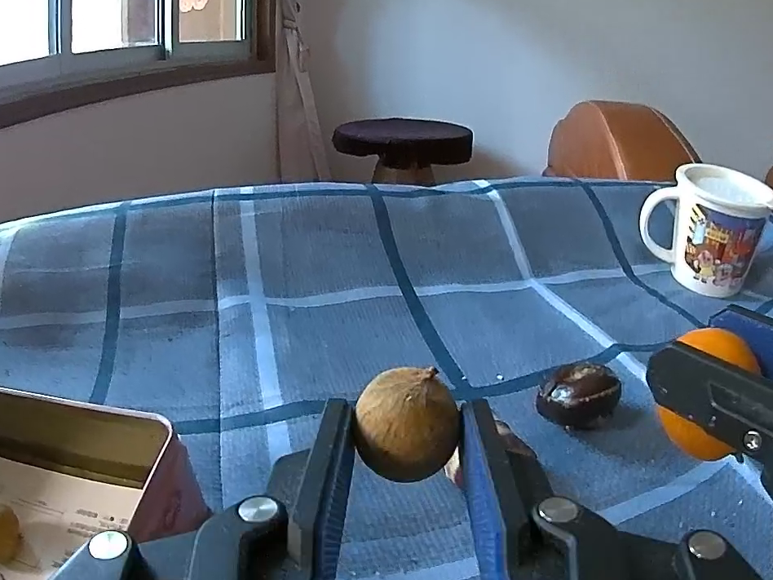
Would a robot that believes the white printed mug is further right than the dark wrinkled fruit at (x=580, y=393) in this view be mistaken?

No

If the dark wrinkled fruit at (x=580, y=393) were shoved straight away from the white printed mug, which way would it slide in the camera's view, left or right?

Left

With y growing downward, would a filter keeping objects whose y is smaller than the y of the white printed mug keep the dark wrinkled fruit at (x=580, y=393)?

No

